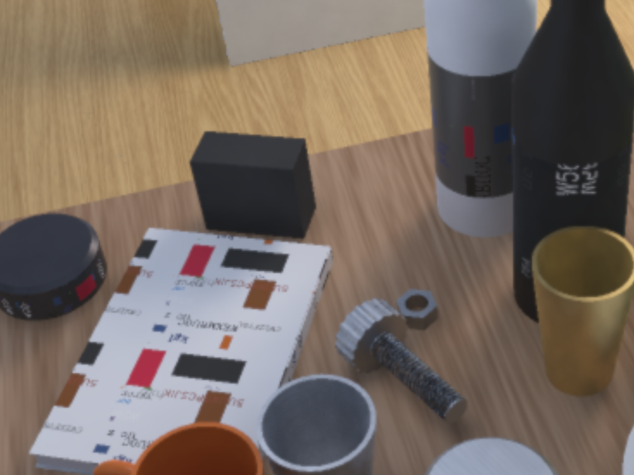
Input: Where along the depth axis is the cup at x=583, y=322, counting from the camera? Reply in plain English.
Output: Close to 70.6 centimetres.
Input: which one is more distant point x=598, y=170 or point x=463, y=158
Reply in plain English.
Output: It would be point x=463, y=158.
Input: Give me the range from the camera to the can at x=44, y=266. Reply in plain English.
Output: 86.8 centimetres, roughly.
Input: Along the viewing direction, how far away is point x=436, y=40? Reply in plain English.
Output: Roughly 78.5 centimetres.
